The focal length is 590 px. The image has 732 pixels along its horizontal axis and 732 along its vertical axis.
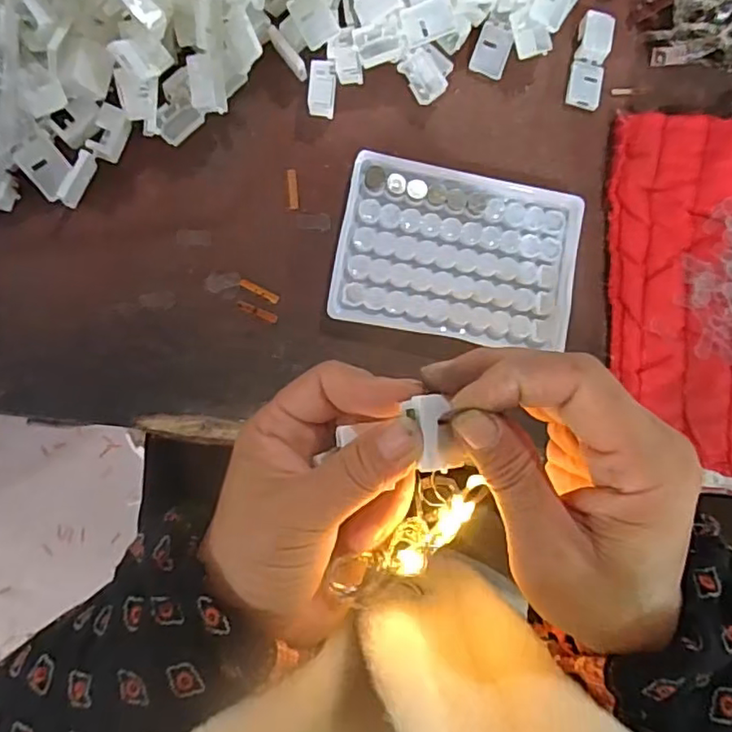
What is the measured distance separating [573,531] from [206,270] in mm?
218

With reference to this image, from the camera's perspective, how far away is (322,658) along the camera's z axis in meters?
0.25

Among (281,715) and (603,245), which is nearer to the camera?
(281,715)

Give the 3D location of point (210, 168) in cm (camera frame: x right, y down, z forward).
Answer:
(-8.4, -10.7, 31.9)

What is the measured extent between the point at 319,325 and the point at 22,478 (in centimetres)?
88.6

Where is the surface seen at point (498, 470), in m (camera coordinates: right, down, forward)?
(0.046, 0.036, 0.208)

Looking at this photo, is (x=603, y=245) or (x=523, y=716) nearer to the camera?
(x=523, y=716)

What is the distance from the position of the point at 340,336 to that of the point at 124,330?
110mm

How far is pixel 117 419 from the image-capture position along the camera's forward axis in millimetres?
303

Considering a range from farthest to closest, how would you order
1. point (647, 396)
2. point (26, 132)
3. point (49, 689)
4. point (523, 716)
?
point (647, 396) > point (26, 132) > point (49, 689) > point (523, 716)

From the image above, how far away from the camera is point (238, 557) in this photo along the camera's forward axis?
0.22 m

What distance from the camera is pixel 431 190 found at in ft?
1.06

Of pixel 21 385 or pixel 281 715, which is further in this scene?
pixel 21 385

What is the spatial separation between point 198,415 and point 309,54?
20.0 centimetres

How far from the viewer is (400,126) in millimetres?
331

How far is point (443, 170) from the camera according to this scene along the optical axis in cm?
32.6

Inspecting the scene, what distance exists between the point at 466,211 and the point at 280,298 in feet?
0.38

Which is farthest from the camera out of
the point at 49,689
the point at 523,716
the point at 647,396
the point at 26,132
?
the point at 647,396

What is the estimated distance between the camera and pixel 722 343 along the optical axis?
0.33 meters

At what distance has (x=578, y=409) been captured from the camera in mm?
191

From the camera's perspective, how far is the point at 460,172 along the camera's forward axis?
1.073 ft

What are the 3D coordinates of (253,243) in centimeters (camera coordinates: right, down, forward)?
(-6.1, -6.6, 31.8)

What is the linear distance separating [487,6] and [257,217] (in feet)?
0.58
